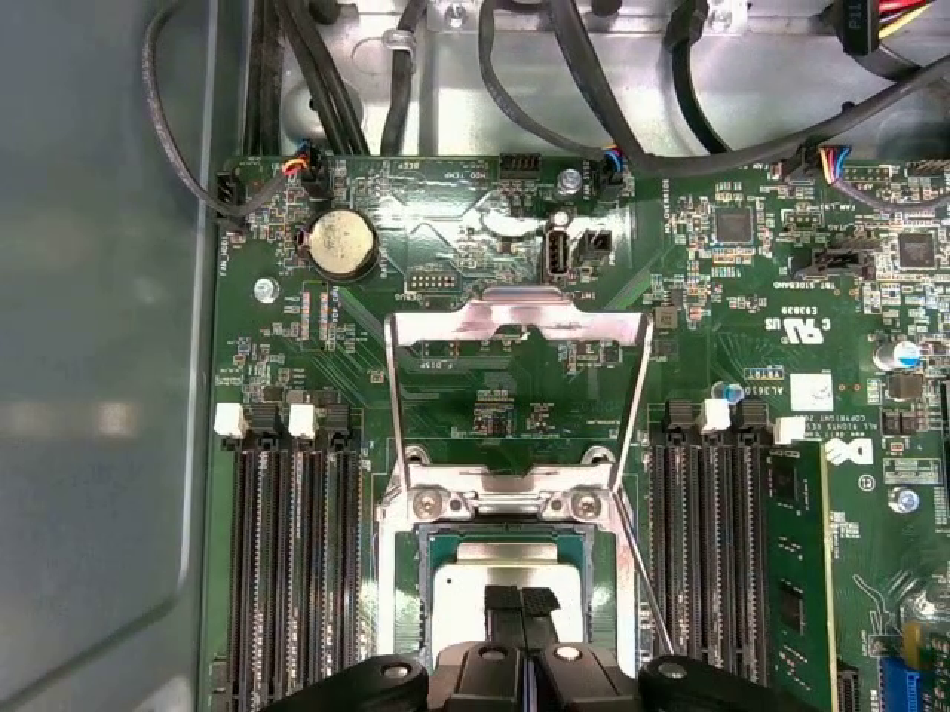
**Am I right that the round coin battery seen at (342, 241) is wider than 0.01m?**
yep

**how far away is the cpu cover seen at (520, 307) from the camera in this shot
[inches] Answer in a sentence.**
The camera sees the cpu cover seen at (520, 307) at a depth of 5.2in.

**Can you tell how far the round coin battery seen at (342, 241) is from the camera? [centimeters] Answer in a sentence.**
The round coin battery seen at (342, 241) is at a depth of 17.7cm.

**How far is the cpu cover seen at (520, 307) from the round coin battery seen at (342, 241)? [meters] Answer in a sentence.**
The distance of the cpu cover seen at (520, 307) from the round coin battery seen at (342, 241) is about 0.072m.

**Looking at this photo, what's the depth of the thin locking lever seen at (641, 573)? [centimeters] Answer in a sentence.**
The thin locking lever seen at (641, 573) appears at a camera distance of 17.3cm.

